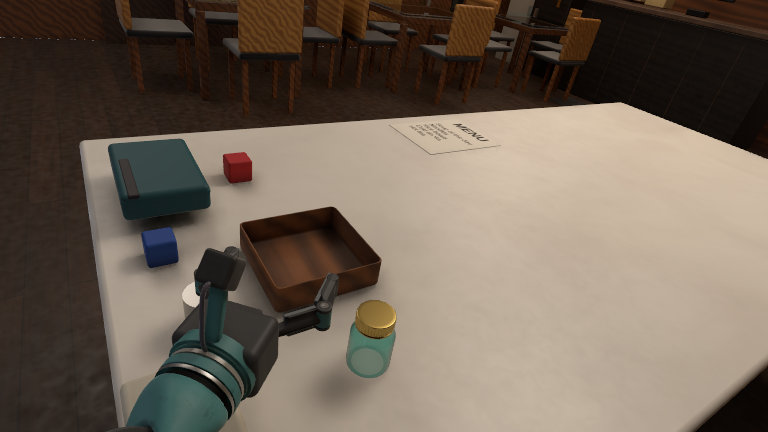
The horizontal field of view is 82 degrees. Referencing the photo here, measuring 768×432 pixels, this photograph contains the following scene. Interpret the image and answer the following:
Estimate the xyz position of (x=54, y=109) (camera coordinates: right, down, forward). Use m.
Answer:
(-2.102, -0.680, 2.815)

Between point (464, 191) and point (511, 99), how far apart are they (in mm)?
4000

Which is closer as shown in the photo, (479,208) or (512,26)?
(479,208)

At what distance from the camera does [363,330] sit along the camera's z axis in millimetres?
540

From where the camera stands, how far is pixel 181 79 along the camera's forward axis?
3659mm

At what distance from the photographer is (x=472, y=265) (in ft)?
2.703

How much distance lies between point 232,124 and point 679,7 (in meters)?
5.175

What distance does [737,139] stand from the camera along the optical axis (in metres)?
4.140

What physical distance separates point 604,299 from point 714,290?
270 mm

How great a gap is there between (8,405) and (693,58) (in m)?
5.374

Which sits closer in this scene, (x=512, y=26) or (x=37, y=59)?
(x=37, y=59)

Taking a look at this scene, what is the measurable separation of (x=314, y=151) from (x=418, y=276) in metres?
0.515

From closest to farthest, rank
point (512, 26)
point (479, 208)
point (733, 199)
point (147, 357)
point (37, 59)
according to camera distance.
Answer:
1. point (147, 357)
2. point (479, 208)
3. point (733, 199)
4. point (37, 59)
5. point (512, 26)

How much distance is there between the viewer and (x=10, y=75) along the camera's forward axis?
10.421 feet

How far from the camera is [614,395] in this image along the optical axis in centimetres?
61.6

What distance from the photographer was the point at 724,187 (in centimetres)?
136.9

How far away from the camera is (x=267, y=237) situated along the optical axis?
786 mm

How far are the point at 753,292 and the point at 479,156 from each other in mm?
691

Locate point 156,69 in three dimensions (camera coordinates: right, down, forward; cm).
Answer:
(-194.8, -125.4, 377.7)

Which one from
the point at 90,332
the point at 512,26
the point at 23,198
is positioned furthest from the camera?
the point at 512,26

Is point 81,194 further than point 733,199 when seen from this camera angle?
Yes

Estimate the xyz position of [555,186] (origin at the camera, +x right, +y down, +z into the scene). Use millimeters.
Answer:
(460, -79, 1182)

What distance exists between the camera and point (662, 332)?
2.444ft
